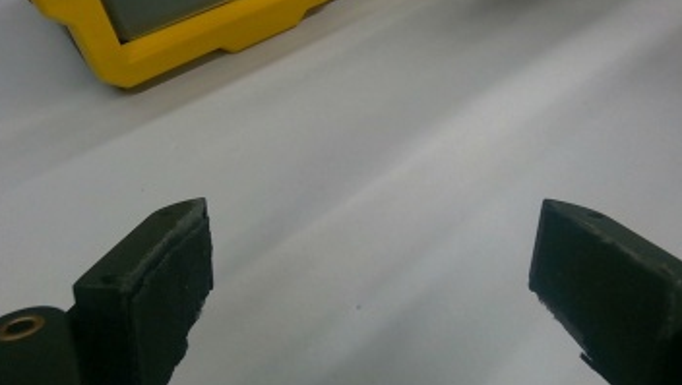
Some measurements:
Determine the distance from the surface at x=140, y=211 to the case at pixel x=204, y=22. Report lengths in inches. About 4.7 in, straight-line.
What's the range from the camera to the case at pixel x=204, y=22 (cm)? I'd say 24.9 cm.
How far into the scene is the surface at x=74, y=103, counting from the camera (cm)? 24.4 cm from the camera.
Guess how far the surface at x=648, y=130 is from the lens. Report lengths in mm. Approximately 249 mm.
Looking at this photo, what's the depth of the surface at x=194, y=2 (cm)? 24.7 cm from the camera.
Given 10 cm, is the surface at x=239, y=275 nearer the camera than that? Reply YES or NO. NO.
